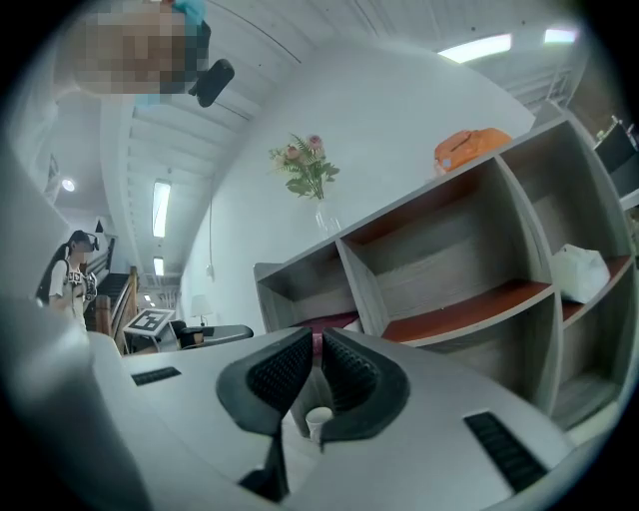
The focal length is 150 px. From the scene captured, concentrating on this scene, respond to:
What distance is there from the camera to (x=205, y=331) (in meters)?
0.164

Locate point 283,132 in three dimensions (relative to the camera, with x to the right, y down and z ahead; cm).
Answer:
(-20.7, -69.1, 71.0)

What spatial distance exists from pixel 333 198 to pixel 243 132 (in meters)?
1.501

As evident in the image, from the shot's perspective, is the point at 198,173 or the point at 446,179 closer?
the point at 446,179

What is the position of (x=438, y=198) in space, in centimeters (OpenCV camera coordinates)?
(21.5, -10.0, 22.2)

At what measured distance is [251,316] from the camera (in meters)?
0.743

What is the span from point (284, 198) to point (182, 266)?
325.5 cm

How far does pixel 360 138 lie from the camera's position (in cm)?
41.8

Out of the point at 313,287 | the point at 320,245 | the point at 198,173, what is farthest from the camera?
the point at 198,173

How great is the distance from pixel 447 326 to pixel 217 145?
2.260 meters

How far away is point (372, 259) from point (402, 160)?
0.285 m

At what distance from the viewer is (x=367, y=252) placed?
1.227 ft

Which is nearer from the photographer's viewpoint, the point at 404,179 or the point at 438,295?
the point at 438,295

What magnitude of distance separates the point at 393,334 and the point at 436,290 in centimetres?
13.7

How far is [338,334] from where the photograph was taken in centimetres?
9.4

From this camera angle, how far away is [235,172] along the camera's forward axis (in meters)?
1.079

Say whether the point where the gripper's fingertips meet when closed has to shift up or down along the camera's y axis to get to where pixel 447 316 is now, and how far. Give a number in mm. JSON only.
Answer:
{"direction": "down", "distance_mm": 61}

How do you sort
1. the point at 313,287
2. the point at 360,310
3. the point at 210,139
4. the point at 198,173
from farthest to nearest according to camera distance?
1. the point at 198,173
2. the point at 210,139
3. the point at 313,287
4. the point at 360,310

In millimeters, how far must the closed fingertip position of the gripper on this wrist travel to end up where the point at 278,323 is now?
400

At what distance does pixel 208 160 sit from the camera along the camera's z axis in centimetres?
145.0

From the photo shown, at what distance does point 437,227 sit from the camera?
0.277 meters

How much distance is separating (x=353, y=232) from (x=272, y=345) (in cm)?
23.9

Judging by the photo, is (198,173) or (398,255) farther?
(198,173)

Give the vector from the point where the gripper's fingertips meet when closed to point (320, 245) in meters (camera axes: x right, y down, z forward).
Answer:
(0.010, -0.071, 0.204)

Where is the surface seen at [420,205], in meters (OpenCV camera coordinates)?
(0.182, -0.087, 0.235)

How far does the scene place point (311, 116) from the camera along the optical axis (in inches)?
22.76

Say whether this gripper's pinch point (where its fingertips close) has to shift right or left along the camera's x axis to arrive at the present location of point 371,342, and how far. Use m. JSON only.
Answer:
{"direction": "right", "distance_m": 0.038}
